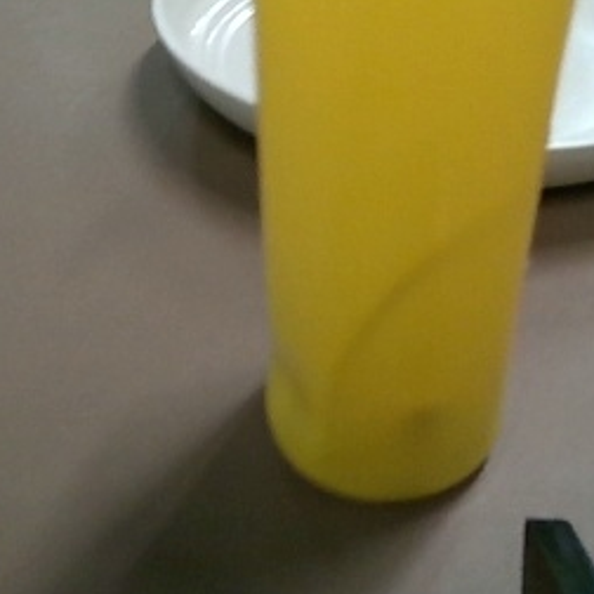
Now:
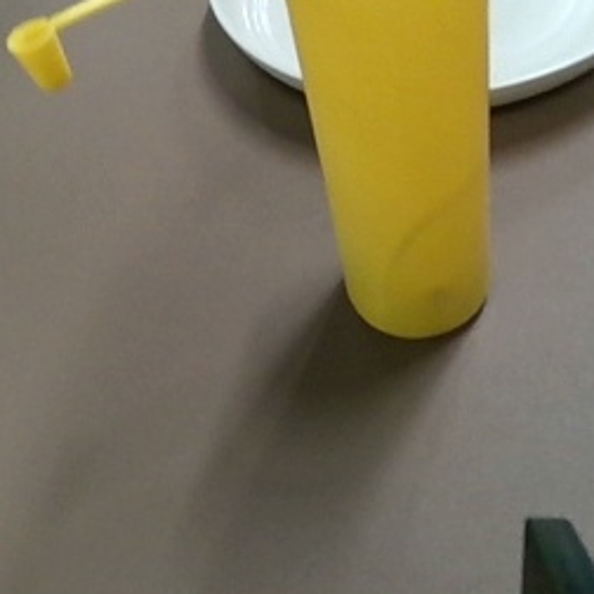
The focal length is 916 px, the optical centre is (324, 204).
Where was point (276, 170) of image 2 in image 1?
[202, 234]
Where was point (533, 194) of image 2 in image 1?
[568, 314]
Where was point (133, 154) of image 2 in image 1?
[2, 184]
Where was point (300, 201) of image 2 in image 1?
[223, 275]
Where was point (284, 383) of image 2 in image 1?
[133, 542]
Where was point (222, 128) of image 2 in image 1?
[136, 171]
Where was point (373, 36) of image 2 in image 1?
out of view
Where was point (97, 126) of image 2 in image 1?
out of view
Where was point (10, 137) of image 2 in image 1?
out of view
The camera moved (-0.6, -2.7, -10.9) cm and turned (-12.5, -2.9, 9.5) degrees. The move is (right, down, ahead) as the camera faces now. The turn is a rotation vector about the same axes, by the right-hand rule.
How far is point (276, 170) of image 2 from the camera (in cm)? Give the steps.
Match in image 1: (202, 234)
Lens distortion: small
Corrected for the turn = (202, 234) rotated by (12.5, 2.9, -9.5) degrees = (237, 50)
Disparity in y = 50 − 170 = -120 px
Pixels from centre = 50 − 204 = -154 px
Depth = (focal length × move down − pixels from centre × move ahead) / disparity = (916 × (-2.7) − (-154) × (-10.9)) / (-120) = (-2473.2 − 1678.6) / (-120) = -4151.8 / (-120) = 34.6 cm
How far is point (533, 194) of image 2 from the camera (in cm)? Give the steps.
Match in image 1: (568, 314)
Lens distortion: small
Corrected for the turn = (568, 314) rotated by (12.5, 2.9, -9.5) degrees = (617, 68)
Disparity in y = 68 − 194 = -126 px
Pixels from centre = 68 − 204 = -136 px
Depth = (focal length × move down − pixels from centre × move ahead) / disparity = (916 × (-2.7) − (-136) × (-10.9)) / (-126) = (-2473.2 − 1482.4) / (-126) = -3955.6 / (-126) = 31.4 cm
